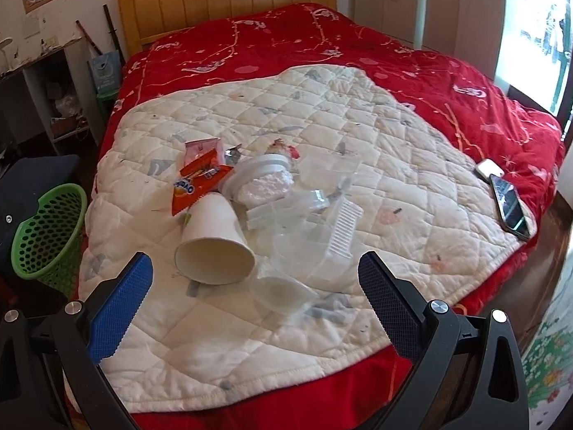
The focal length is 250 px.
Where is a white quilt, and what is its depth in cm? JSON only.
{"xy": [197, 346], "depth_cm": 18.7}
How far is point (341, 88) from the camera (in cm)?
67.9
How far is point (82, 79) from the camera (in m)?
1.347
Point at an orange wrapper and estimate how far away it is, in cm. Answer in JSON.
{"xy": [199, 176], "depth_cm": 28.3}
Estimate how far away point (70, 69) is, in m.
1.149
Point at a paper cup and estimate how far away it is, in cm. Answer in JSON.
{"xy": [213, 253], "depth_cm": 22.4}
